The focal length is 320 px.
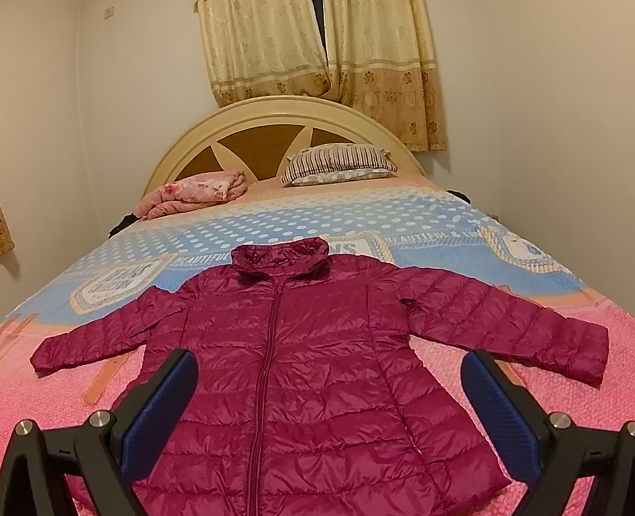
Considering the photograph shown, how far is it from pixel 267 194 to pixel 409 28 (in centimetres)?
134.2

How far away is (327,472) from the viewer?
9.07 inches

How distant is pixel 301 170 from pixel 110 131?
1.489 meters

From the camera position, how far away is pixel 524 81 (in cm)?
126.9

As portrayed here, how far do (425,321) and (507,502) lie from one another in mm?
288

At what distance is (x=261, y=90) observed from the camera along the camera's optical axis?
5.676 ft

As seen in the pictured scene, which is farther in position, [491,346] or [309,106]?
[309,106]

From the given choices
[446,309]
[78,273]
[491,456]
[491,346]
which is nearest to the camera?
[491,456]

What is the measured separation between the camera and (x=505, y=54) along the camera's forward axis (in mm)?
1333

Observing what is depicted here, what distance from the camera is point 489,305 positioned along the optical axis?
0.435m

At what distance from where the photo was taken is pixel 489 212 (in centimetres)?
197.5

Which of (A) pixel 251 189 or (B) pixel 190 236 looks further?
(A) pixel 251 189

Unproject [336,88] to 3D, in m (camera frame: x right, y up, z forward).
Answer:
(0.107, 1.000, 1.676)

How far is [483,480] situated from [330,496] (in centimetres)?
13.1

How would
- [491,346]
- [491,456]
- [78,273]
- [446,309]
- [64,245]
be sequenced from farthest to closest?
[64,245]
[78,273]
[446,309]
[491,346]
[491,456]

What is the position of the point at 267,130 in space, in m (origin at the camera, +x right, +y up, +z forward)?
(-0.305, 0.763, 1.777)

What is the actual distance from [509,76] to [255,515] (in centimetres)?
211.1

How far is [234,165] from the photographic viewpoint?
6.098 feet

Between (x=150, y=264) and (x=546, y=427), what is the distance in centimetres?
96.1

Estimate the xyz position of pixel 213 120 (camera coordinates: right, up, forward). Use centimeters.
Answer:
(-64.6, 84.7, 175.6)

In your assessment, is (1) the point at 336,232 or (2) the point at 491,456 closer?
(2) the point at 491,456

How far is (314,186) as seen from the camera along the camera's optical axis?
5.116 feet

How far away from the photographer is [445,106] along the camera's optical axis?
172.8 cm
